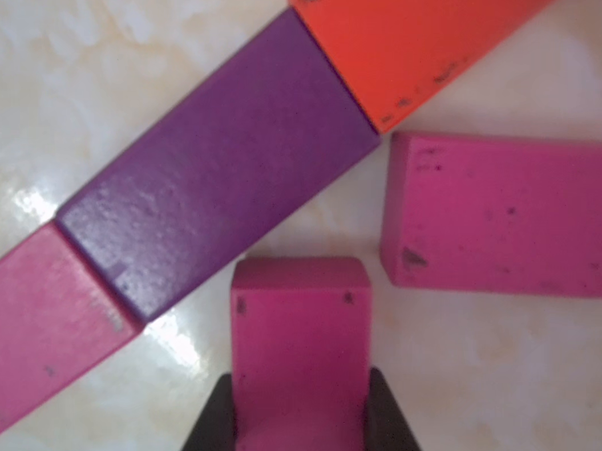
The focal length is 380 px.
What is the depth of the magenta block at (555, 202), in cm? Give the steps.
Actual span ≈ 3.0 cm
Edge pixels: (550, 296), (559, 140)
Span in the image = √((559 - 550)² + (296 - 140)²) = 156 px
Depth = focal length × actual span / span in the image = 380 × 3.0 / 156 = 7.3 cm
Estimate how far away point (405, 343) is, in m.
0.096
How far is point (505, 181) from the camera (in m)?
0.073
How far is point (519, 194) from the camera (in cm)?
7.4
